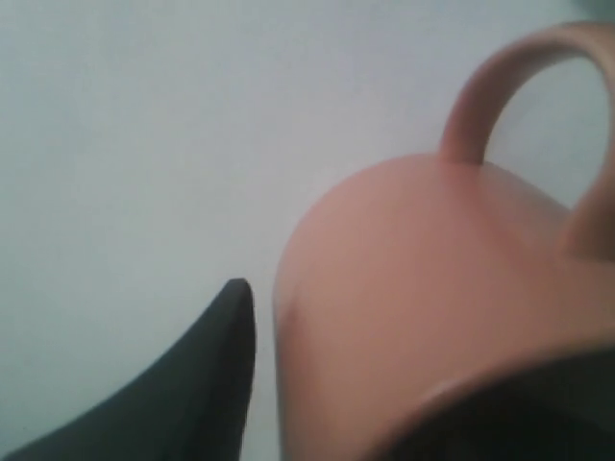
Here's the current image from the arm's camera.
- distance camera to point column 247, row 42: 0.127 metres.
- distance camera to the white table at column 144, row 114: 0.130 metres.
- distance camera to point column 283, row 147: 0.133 metres.
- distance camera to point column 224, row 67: 0.128 metres.
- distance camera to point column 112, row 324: 0.144 metres.
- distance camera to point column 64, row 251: 0.138 metres.
